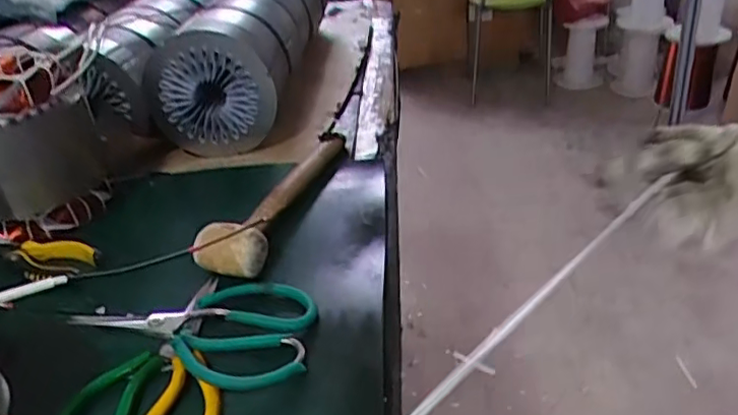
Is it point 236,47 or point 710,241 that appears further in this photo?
point 236,47

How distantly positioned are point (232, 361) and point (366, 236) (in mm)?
177

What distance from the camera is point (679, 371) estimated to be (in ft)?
4.426

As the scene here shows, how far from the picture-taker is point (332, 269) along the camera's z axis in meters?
0.546

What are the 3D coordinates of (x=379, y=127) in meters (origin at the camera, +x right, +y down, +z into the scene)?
(0.014, -0.106, 0.802)

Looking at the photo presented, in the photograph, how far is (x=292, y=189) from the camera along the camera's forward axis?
2.012ft

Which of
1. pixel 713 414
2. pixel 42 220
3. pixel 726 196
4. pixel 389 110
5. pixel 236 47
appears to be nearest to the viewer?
pixel 726 196

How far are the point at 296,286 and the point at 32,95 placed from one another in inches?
12.63

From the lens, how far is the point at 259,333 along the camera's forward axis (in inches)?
18.42

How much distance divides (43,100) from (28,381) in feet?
0.907

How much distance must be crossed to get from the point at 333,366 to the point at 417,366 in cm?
114.4

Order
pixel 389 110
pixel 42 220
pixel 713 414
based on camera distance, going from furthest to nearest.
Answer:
pixel 713 414
pixel 389 110
pixel 42 220

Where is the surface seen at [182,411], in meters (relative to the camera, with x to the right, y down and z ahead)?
(-0.131, 0.143, 0.424)

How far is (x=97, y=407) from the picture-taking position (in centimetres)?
44.8

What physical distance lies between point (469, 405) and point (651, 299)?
0.542 m

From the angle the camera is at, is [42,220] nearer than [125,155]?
Yes

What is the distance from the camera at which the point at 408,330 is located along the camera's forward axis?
161.0 centimetres

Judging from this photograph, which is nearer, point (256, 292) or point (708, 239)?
point (708, 239)

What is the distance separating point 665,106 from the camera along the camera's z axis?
1.826 meters

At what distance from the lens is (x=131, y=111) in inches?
29.16

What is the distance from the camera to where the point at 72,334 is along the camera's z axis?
464 millimetres

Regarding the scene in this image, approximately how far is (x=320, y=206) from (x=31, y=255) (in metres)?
0.278

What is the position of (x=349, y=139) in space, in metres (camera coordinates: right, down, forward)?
(-0.025, -0.086, 0.774)
